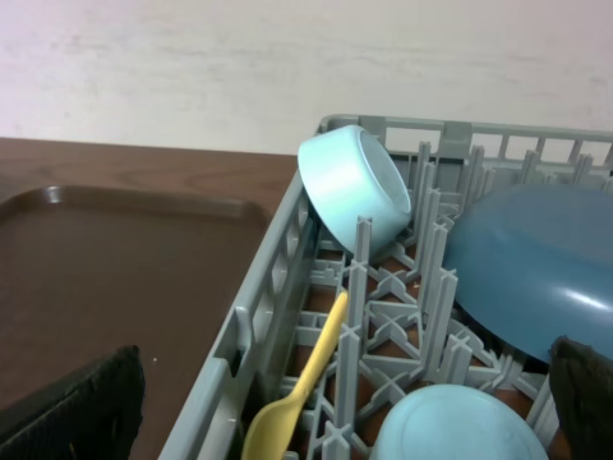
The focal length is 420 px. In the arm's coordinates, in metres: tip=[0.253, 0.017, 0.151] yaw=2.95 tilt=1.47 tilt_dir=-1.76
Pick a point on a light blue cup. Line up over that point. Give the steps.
Light blue cup: pixel (448, 422)
Going straight down, the gripper lands: below the picture
Gap right in the picture ≈ 0.038 m
Gap up in the picture ≈ 0.025 m
Picture right, in the arm's axes = (cos(yaw), sin(yaw)) = (cos(2.95), sin(2.95)) = (-0.982, 0.190)
Picture up, in the arm's axes = (-sin(yaw), cos(yaw)) = (-0.190, -0.982)
Move = gap right × picture right + gap up × picture up = 0.038 × (-0.982, 0.190) + 0.025 × (-0.190, -0.982) = (-0.042, -0.017) m
New position = tip + move = (0.253, 0.017) + (-0.042, -0.017) = (0.211, 0.000) m
Distance to move = √((-0.042)² + (-0.017)²) = 0.045 m
Lined up already (within 0.02 m)? 0.045 ≥ 0.02, so no
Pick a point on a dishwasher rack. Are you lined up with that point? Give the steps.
Dishwasher rack: pixel (406, 318)
Going straight down, the gripper lands: below the picture
Gap right in the picture ≈ 0.051 m
Gap up in the picture ≈ 0.173 m
Picture right, in the arm's axes = (cos(yaw), sin(yaw)) = (cos(2.95), sin(2.95)) = (-0.982, 0.190)
Picture up, in the arm's axes = (-sin(yaw), cos(yaw)) = (-0.190, -0.982)
Move = gap right × picture right + gap up × picture up = 0.051 × (-0.982, 0.190) + 0.173 × (-0.190, -0.982) = (-0.083, -0.160) m
New position = tip + move = (0.253, 0.017) + (-0.083, -0.160) = (0.170, -0.143) m
Distance to move = √((-0.083)² + (-0.160)²) = 0.180 m
Lined up (within 0.02 m)? 0.180 ≥ 0.02, so no
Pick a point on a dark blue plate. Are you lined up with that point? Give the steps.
Dark blue plate: pixel (588, 266)
Going straight down, the gripper lands: below the picture
Gap right in the picture ≈ 0.140 m
Gap up in the picture ≈ 0.127 m
Picture right, in the arm's axes = (cos(yaw), sin(yaw)) = (cos(2.95), sin(2.95)) = (-0.982, 0.190)
Picture up, in the arm's axes = (-sin(yaw), cos(yaw)) = (-0.190, -0.982)
Move = gap right × picture right + gap up × picture up = 0.140 × (-0.982, 0.190) + 0.127 × (-0.190, -0.982) = (-0.162, -0.098) m
New position = tip + move = (0.253, 0.017) + (-0.162, -0.098) = (0.091, -0.081) m
Distance to move = √((-0.162)² + (-0.098)²) = 0.189 m
Lined up (within 0.02 m)? 0.189 ≥ 0.02, so no
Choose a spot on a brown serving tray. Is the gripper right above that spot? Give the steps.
Brown serving tray: pixel (84, 270)
Going straight down, the gripper lands: below the picture
Gap right in the picture ≈ -0.232 m
Gap up in the picture ≈ 0.236 m
Picture right, in the arm's axes = (cos(yaw), sin(yaw)) = (cos(2.95), sin(2.95)) = (-0.982, 0.190)
Picture up, in the arm's axes = (-sin(yaw), cos(yaw)) = (-0.190, -0.982)
Move = gap right × picture right + gap up × picture up = -0.232 × (-0.982, 0.190) + 0.236 × (-0.190, -0.982) = (0.183, -0.276) m
New position = tip + move = (0.253, 0.017) + (0.183, -0.276) = (0.436, -0.259) m
Distance to move = √(0.183² + (-0.276)²) = 0.331 m
Lined up (within 0.02 m)? 0.331 ≥ 0.02, so no
